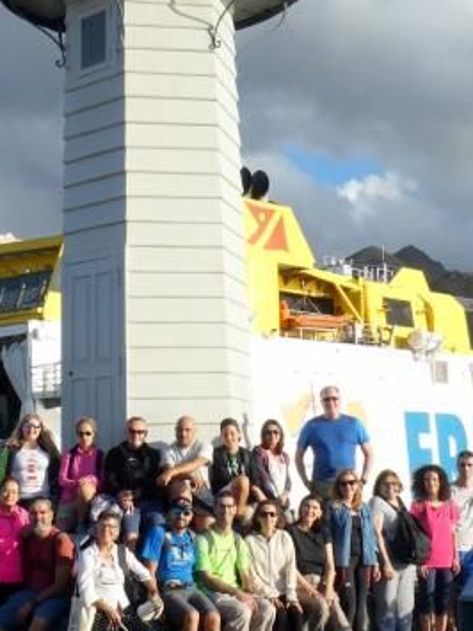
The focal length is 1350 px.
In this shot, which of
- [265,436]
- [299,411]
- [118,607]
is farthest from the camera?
[299,411]

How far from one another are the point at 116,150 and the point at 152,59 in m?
0.93

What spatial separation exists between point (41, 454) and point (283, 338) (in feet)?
52.2

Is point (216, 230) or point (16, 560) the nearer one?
point (16, 560)

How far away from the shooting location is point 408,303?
33.4m

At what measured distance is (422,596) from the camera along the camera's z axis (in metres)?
11.5

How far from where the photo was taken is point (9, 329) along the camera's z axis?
89.7 feet

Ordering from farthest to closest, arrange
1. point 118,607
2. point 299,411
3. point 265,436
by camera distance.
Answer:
point 299,411 → point 265,436 → point 118,607

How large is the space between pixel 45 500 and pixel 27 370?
54.8 ft

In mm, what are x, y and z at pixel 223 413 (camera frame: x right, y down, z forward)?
(-124, 880, 12261)

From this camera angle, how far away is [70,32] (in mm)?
13061

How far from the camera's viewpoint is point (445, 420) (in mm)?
29655

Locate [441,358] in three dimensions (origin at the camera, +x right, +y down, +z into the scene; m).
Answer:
(4.49, 0.92, 30.02)

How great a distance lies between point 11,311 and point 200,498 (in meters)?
18.7

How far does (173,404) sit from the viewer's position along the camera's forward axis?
1214 centimetres

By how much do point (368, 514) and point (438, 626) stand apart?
1421 mm

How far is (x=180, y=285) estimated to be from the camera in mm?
12307

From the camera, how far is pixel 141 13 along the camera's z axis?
12.5 m

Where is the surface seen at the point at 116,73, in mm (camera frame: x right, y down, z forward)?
(-1122, -2268, 12478)

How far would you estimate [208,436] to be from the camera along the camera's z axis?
1212 centimetres

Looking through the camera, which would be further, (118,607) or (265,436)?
(265,436)

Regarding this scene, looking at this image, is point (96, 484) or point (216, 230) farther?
point (216, 230)

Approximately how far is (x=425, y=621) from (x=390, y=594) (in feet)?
2.26
